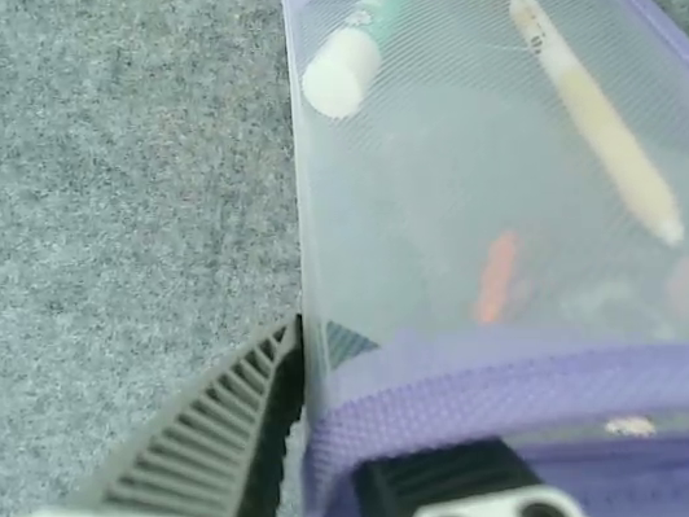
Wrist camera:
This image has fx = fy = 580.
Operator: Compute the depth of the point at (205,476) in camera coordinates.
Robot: It's about 8.7 centimeters away.
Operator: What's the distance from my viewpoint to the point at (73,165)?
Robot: 24.2 centimeters, roughly.
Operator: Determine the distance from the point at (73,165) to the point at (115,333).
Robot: Roughly 7.2 centimeters.
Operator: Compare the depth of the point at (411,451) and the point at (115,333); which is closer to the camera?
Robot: That's the point at (411,451).
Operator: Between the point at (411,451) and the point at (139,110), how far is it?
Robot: That's roughly 19.9 centimeters.
